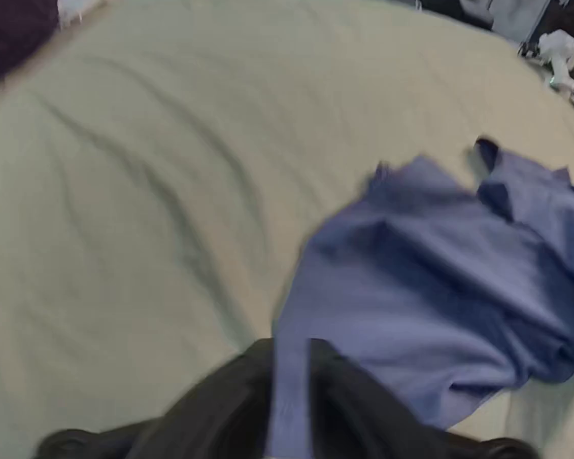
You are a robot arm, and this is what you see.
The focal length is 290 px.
The image puts pixel (x=285, y=52) at a depth of 0.390 m.
Of pixel (x=293, y=288) and pixel (x=443, y=87), the one nearer the lens is pixel (x=293, y=288).
Pixel (x=73, y=374) has a depth from the camera of 0.161 m.
The depth of pixel (x=441, y=154) is 0.302 m.
